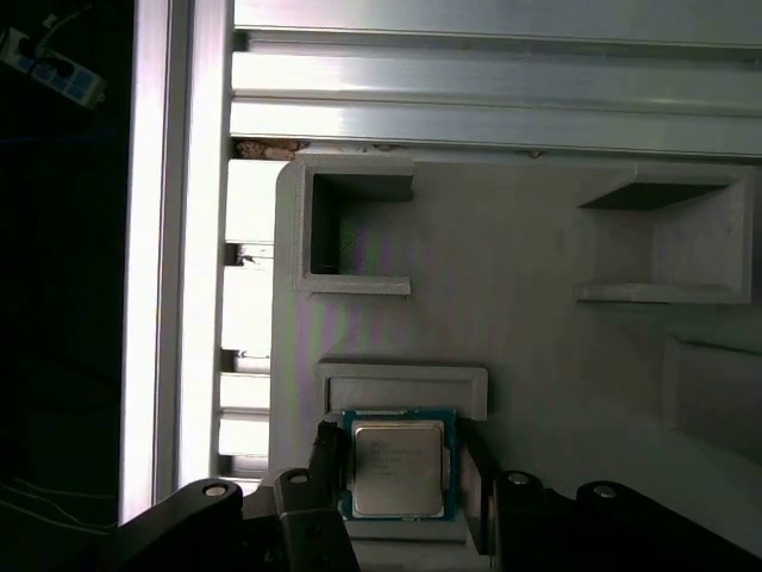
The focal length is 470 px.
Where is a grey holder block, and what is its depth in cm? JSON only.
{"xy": [329, 184], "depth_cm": 14.4}
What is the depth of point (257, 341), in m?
0.178
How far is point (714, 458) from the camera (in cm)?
16.8
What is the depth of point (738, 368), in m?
0.136
